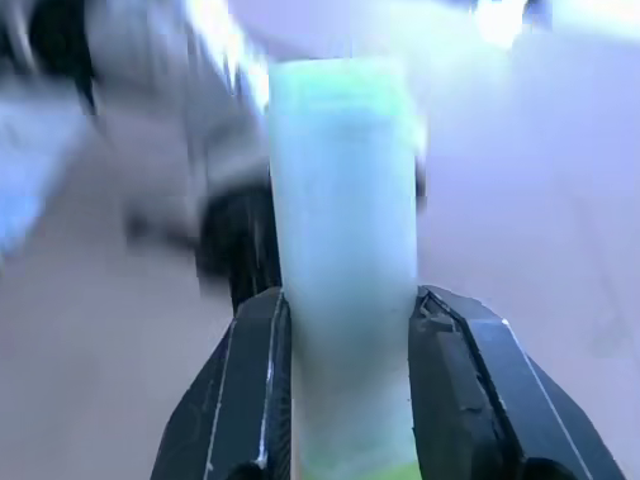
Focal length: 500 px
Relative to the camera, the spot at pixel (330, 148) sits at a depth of 8.6 centimeters.
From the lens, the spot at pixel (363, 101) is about 8.4 centimeters away.
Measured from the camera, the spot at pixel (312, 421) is 9.7 centimeters away.
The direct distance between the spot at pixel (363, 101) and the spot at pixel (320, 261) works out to 2.8 centimeters.
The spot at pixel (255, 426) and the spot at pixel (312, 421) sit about 4.0 centimeters from each other.
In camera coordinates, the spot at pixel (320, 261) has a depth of 9.0 centimeters.
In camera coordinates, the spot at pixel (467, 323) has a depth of 7.5 centimeters.
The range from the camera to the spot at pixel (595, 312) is 32.2 centimeters.
